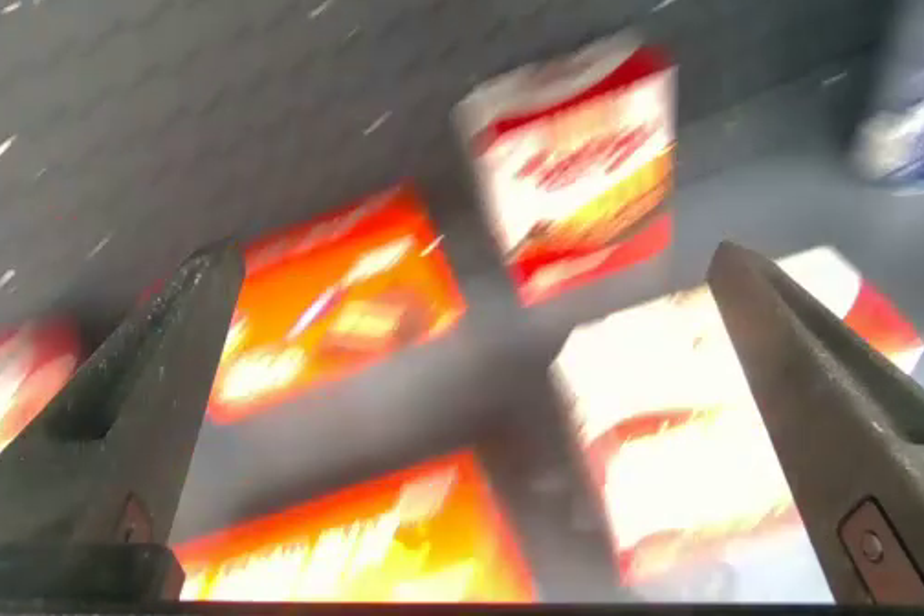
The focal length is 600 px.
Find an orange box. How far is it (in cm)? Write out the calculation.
Position in the image: (349, 296)
Endpoints: (286, 231), (344, 373)
Size in the image = √((344 − 286)² + (373 − 231)²) = 153 px
Real size ≈ 9.9 cm
Depth = focal length × real size ÷ size in the image = 600 × 9.9 ÷ 153 = 38.8 cm
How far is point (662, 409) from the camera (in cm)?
19.1
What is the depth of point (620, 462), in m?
0.187
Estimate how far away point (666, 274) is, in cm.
38.6
